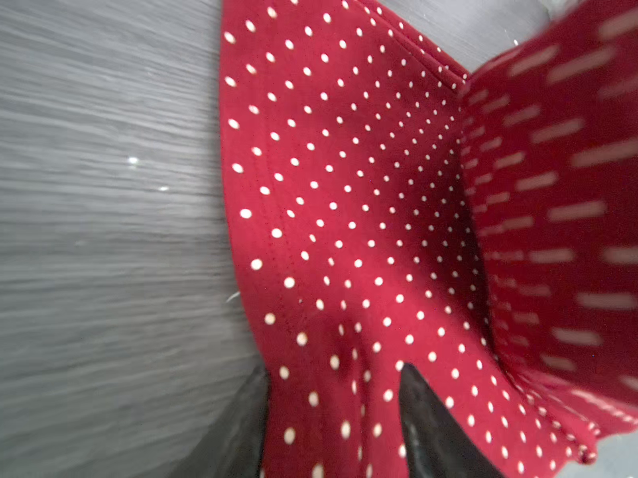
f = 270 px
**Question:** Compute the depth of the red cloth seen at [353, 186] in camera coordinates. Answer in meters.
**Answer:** 0.131 m

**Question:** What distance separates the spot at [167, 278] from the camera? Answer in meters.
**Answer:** 0.093 m

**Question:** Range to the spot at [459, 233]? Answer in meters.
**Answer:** 0.156 m

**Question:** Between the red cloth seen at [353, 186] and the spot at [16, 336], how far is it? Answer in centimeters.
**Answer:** 12.2 cm

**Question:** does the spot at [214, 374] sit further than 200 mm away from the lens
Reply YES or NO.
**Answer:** NO

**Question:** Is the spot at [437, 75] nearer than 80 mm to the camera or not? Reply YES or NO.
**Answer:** NO

